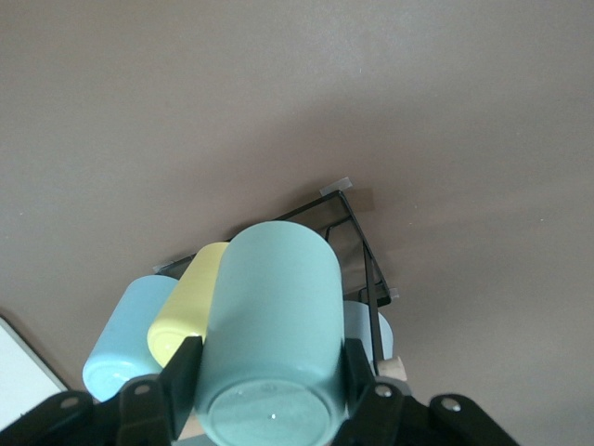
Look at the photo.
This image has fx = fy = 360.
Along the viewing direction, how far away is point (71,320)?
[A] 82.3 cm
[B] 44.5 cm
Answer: B
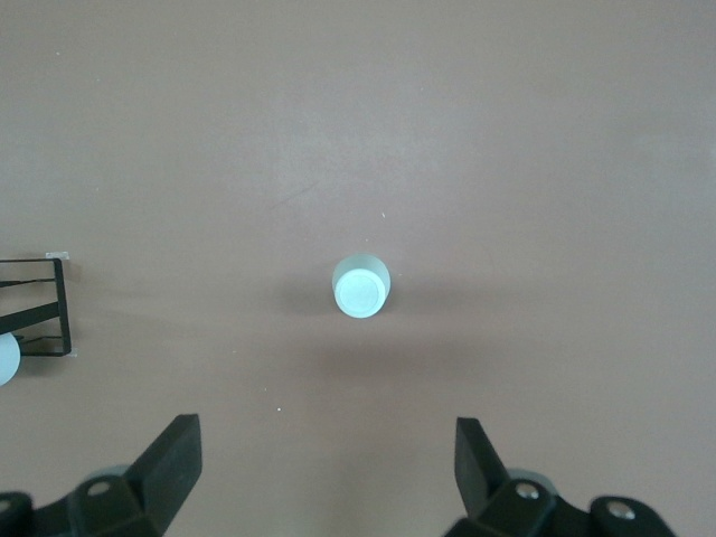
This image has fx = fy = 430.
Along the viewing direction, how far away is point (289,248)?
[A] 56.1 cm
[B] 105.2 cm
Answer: A
